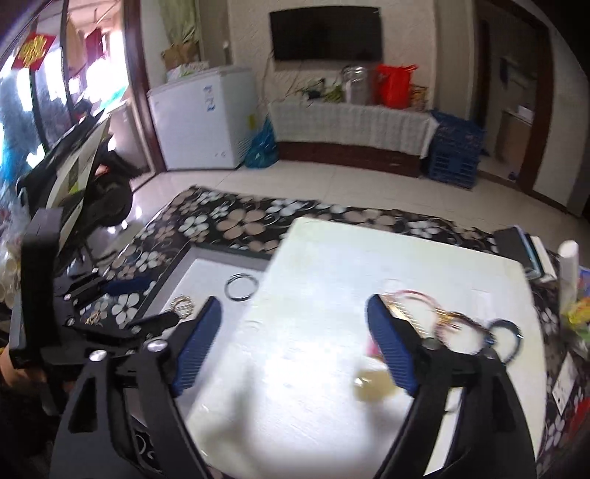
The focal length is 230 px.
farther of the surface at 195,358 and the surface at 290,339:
The surface at 290,339
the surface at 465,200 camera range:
125 cm
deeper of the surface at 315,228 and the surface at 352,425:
The surface at 315,228
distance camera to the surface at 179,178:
178 cm
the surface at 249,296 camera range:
32 cm
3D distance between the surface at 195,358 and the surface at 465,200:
178 cm
